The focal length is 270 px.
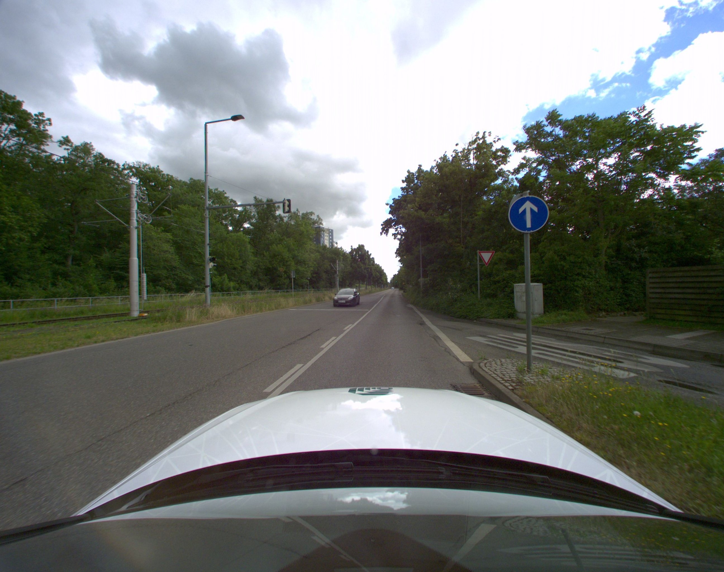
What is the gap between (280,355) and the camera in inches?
247

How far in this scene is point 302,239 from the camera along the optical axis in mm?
64346

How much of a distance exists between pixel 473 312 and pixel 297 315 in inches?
374

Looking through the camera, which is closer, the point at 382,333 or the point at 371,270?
the point at 382,333

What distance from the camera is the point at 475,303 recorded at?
41.6 feet

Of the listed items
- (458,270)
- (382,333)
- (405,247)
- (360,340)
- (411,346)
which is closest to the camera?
(411,346)

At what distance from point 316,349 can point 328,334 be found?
2037mm

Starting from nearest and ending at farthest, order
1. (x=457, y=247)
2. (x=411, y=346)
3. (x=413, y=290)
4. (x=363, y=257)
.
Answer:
(x=411, y=346) < (x=457, y=247) < (x=413, y=290) < (x=363, y=257)

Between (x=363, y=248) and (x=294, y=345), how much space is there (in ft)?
174

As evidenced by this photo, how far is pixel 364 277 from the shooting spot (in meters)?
57.9

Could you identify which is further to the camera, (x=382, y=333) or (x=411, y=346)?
(x=382, y=333)

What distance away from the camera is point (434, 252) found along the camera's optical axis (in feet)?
68.0

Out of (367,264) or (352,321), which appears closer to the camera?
(352,321)

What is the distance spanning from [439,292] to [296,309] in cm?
1069

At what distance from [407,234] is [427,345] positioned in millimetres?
19488

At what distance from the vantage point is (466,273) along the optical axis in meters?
19.7

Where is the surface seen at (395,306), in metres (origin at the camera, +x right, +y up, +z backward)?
(2.39, -1.80, -22.41)

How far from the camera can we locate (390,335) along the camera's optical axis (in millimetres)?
8558

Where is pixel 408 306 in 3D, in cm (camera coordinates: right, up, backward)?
(342, -179, -2237)

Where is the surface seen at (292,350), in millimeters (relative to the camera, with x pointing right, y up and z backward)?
(-1822, -1609, -6659)

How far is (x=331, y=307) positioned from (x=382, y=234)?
919 centimetres

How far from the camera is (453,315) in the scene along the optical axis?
14.4 metres

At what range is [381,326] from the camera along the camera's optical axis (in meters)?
10.8
